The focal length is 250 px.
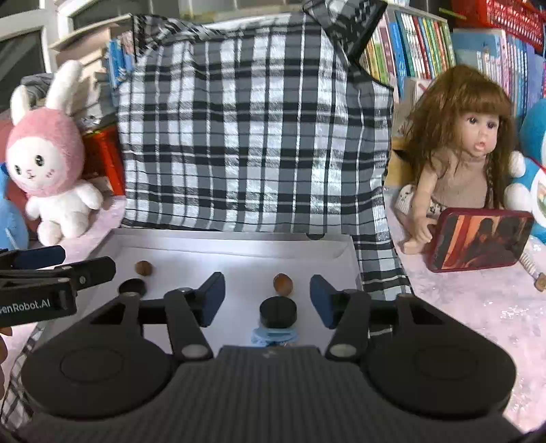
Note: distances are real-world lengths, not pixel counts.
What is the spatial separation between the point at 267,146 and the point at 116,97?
0.811 ft

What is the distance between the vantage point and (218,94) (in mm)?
312

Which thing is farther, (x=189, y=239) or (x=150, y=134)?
(x=150, y=134)

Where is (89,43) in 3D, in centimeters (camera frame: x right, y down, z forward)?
(-33.4, -32.2, 29.3)

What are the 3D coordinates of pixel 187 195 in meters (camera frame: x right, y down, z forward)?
(-0.120, -0.032, 0.358)

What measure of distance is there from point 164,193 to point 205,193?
67 millimetres

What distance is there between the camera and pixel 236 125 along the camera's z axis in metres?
0.324

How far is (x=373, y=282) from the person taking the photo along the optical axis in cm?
24.5

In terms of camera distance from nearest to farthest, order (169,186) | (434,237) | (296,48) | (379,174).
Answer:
(434,237) → (296,48) → (379,174) → (169,186)

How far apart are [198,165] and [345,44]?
0.830 feet

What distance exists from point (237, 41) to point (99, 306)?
37.7 cm

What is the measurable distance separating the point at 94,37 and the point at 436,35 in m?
0.596

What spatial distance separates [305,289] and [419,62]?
397 mm

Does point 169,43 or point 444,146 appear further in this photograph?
point 169,43

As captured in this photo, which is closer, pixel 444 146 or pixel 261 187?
pixel 444 146

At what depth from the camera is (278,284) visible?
0.784 feet

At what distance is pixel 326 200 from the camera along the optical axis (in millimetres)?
337

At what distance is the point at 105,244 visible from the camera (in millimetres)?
281

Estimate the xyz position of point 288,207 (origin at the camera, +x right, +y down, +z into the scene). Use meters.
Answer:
(0.025, -0.013, 0.346)

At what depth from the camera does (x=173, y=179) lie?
0.353 meters

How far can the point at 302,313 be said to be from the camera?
22.1 centimetres

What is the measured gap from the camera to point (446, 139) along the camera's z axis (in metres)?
0.240

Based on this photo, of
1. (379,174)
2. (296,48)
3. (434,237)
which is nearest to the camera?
(434,237)
